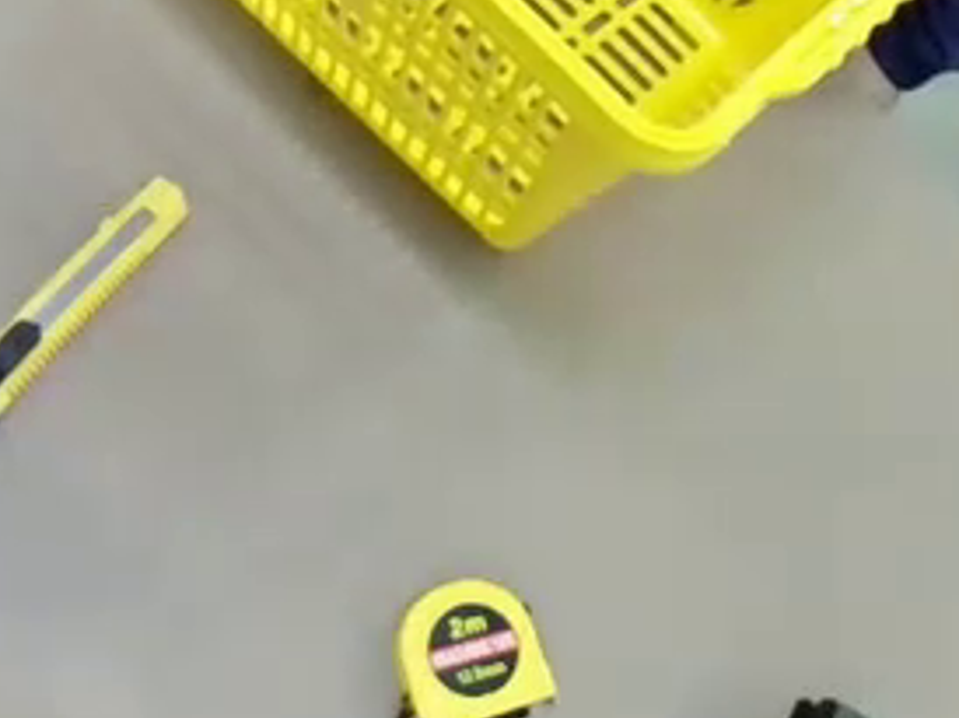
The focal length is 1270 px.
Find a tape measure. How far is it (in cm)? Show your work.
Location: (474, 667)
Opposite edges: (401, 674), (536, 637)
Size in the image = √((536 − 401)² + (674 − 637)²) = 140 px
Real size ≈ 5.9 cm
Depth = focal length × real size / size in the image = 1270 × 5.9 / 140 = 53.5 cm
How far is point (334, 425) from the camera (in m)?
0.532
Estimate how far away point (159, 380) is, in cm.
50.4
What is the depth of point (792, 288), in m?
0.638
